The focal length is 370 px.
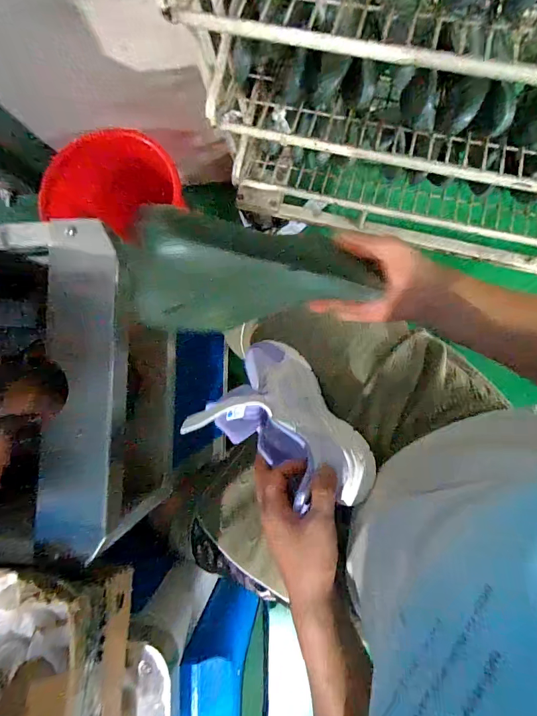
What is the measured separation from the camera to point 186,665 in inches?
19.40

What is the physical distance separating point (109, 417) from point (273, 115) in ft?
1.985

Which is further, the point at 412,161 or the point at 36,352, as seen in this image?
the point at 412,161

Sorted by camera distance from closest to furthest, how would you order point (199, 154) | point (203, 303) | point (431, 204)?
point (203, 303) → point (431, 204) → point (199, 154)

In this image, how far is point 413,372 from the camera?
48.3cm

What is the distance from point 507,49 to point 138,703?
879mm

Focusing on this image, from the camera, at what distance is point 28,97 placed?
0.840 m

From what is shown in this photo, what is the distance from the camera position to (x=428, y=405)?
473 millimetres

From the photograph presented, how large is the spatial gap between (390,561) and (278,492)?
0.122 meters

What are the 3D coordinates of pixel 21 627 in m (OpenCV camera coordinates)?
(-0.283, 0.309, 0.425)

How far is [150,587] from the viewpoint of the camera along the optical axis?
476 millimetres

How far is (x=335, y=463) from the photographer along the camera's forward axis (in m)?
0.423

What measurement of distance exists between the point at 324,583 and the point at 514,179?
26.03 inches

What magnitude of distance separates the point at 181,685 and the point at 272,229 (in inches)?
42.35

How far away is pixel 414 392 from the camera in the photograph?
480 mm

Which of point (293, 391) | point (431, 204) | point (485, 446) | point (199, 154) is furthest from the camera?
point (199, 154)

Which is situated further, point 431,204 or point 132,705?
point 431,204

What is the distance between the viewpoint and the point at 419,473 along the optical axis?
17.19 inches

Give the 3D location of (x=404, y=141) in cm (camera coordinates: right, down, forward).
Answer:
(24.9, -39.6, 67.9)

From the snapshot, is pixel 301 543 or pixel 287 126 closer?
pixel 301 543

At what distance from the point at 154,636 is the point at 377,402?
16.12 inches

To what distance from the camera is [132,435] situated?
1.507 feet

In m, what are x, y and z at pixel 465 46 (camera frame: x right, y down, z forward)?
(0.235, -0.372, 0.443)
